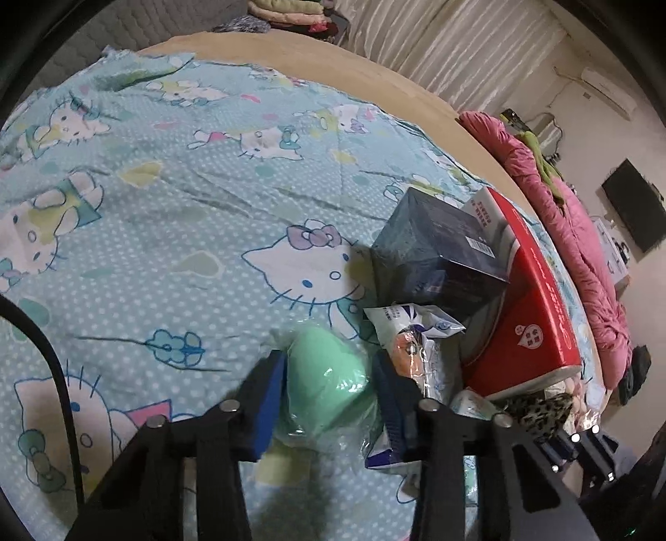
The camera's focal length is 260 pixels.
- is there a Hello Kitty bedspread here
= yes
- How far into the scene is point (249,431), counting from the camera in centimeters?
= 6.7
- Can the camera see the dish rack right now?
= no
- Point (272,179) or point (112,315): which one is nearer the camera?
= point (112,315)
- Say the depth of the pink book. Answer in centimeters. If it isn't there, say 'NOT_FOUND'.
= NOT_FOUND
